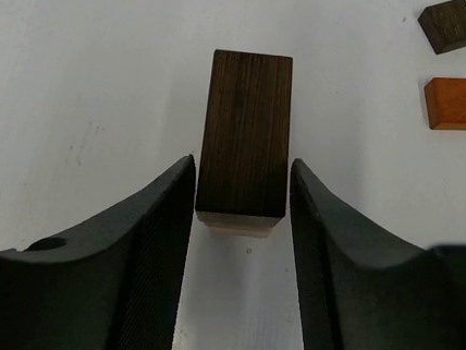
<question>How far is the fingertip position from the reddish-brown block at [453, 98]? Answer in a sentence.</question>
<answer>The Euclidean distance from the gripper fingertips to the reddish-brown block at [453, 98] is 0.167 metres.</answer>
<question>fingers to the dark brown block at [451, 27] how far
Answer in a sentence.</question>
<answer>The distance separating the dark brown block at [451, 27] from the fingertips is 0.197 metres.</answer>
